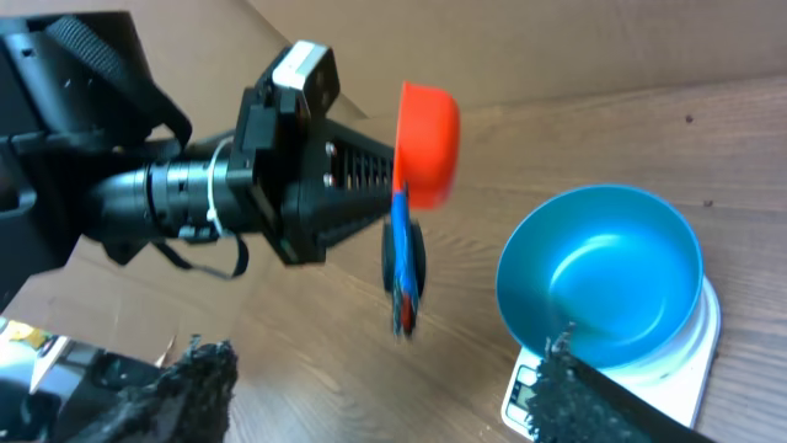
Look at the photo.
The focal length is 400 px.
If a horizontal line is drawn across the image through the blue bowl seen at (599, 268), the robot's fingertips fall below it.
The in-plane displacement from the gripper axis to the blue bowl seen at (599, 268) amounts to 205 millimeters right and 136 millimeters down.
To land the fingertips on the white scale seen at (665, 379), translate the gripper 226 millimeters right, 184 millimeters down and 171 millimeters forward.
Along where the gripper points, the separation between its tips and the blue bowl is 266 millimeters.
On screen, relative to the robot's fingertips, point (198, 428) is lower.
